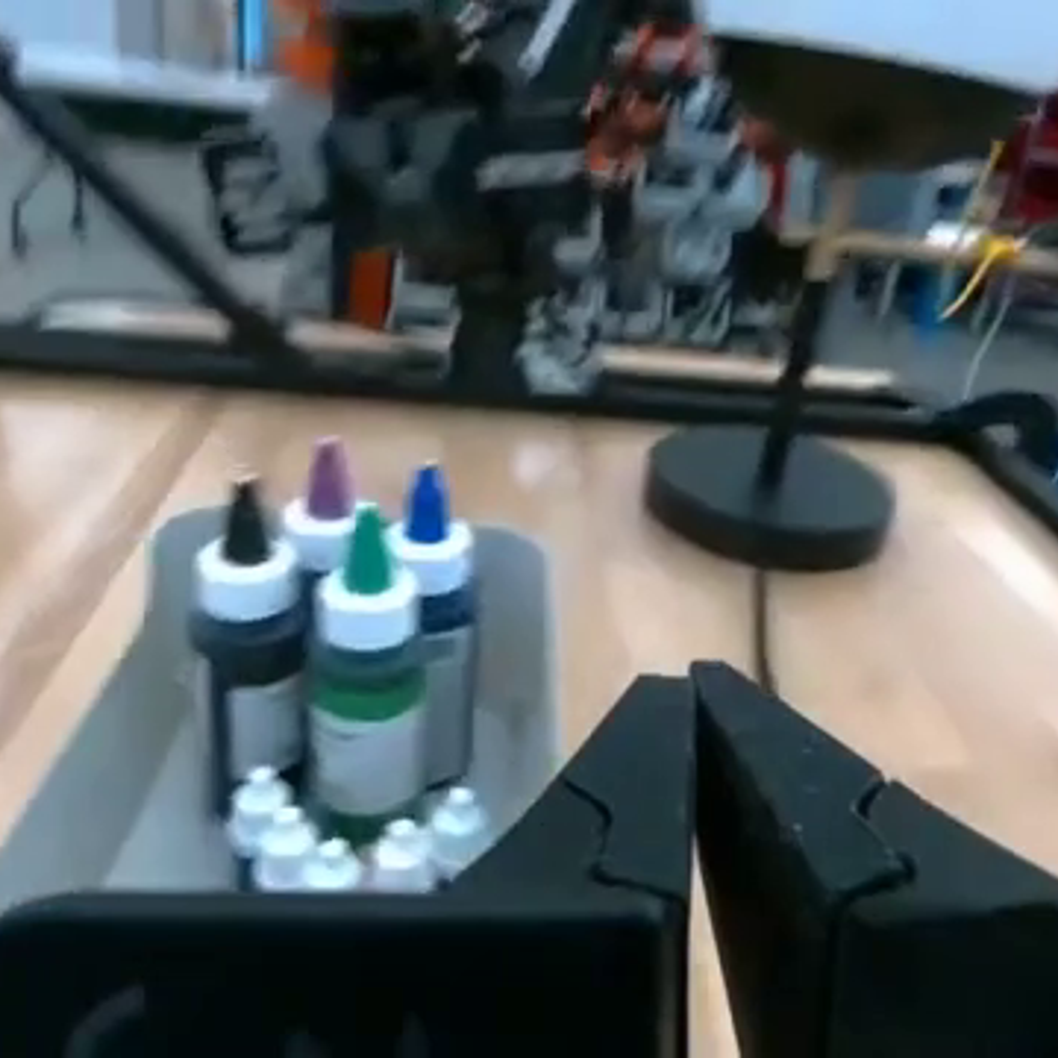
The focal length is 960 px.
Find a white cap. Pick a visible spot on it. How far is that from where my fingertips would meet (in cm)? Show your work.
Where the fingertips would meet: pixel (692, 696), depth ~ 10.9 cm
White cap: pixel (248, 592), depth ~ 27.9 cm
Forward = object depth - fingertip depth = 27.9 - 10.9 = 17.0 cm
Right of the fingertips ~ -11.3 cm
Down from the fingertips ~ -0.1 cm
Straight-line distance = sqrt(forward**2 + right**2 + down**2) = sqrt(17.0**2 + (-11.3)**2 + (-0.1)**2) = 20.4 cm
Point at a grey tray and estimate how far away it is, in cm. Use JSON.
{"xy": [116, 833], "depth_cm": 29.3}
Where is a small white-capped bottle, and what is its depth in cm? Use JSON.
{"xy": [286, 850], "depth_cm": 26.0}
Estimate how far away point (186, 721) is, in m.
0.35
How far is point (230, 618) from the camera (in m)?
0.28
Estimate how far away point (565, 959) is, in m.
0.04
